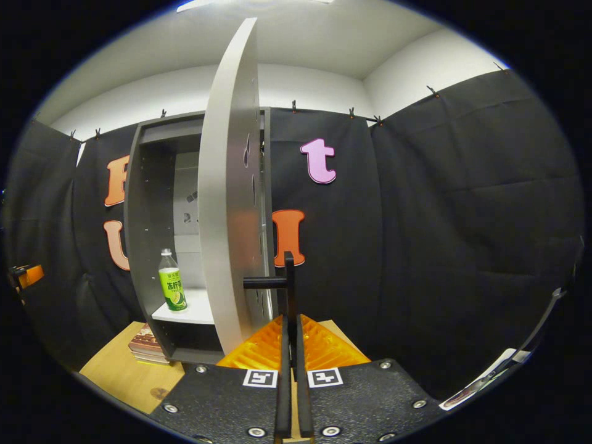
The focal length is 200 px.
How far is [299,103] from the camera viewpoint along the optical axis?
1.211 metres

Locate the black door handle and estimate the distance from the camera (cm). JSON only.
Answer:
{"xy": [288, 284], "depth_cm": 12.7}

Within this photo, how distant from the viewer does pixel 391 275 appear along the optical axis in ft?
3.743

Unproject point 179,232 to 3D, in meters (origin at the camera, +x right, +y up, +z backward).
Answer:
(-0.427, -0.043, -0.636)

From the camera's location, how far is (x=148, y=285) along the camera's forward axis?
46.7 cm

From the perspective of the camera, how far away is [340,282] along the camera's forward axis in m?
1.136

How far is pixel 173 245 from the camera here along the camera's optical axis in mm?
629

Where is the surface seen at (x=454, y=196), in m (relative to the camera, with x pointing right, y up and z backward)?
(0.739, 0.140, -0.696)

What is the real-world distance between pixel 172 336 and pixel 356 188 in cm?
130.5

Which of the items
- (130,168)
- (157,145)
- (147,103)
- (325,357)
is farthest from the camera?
(147,103)

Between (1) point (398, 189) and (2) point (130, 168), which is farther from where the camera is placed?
(1) point (398, 189)

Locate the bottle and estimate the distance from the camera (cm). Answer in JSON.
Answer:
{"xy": [172, 289], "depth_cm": 48.1}

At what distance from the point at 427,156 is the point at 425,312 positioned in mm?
960

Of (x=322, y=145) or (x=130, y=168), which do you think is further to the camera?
(x=322, y=145)

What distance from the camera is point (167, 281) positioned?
0.477m

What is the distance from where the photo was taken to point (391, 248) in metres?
1.166

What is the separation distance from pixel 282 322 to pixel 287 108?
1.387 m

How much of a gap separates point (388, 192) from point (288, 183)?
2.168 feet

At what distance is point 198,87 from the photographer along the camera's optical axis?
3.076 feet
